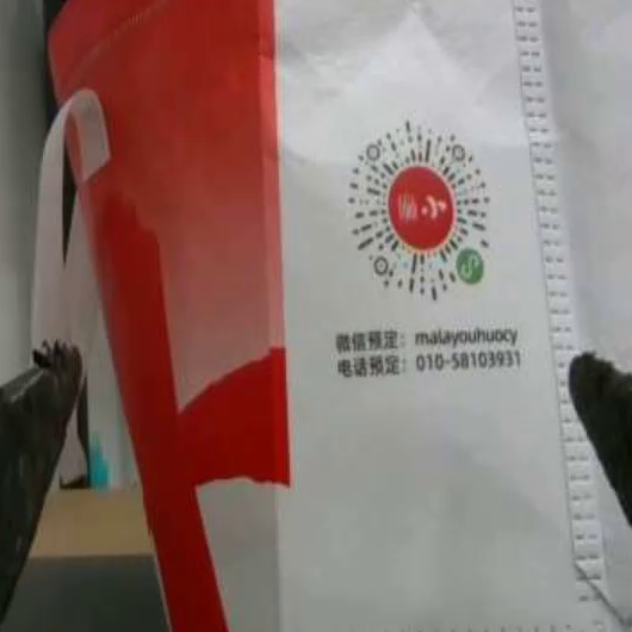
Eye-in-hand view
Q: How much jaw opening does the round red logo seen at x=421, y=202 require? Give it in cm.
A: Somewhere near 2.2 cm.
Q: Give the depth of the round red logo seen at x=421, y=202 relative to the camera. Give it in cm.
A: Estimated at 19.3 cm.
